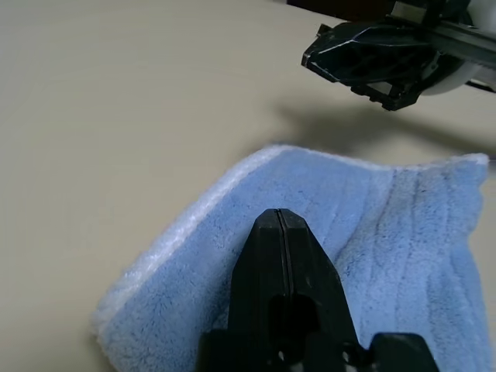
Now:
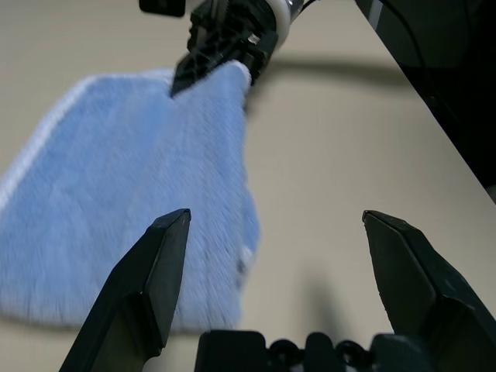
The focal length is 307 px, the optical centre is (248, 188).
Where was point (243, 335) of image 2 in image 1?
on the gripper
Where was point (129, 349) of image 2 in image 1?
on the gripper
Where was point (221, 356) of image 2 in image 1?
on the gripper
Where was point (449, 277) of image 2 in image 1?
on the gripper
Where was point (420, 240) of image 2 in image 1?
on the gripper
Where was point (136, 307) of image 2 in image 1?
on the gripper
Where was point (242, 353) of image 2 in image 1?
on the gripper
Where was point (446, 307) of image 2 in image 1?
on the gripper
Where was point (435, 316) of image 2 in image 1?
on the gripper
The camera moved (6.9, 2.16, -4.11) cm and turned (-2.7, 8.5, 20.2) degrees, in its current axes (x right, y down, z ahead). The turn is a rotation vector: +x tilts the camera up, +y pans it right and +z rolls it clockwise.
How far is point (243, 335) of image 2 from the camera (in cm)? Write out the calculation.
Same point in image 1: it moves with the camera, so can't triangulate
Estimated depth ≈ 6.3 cm
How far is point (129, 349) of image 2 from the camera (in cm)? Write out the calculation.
Same point in image 1: it moves with the camera, so can't triangulate
Estimated depth ≈ 7.7 cm
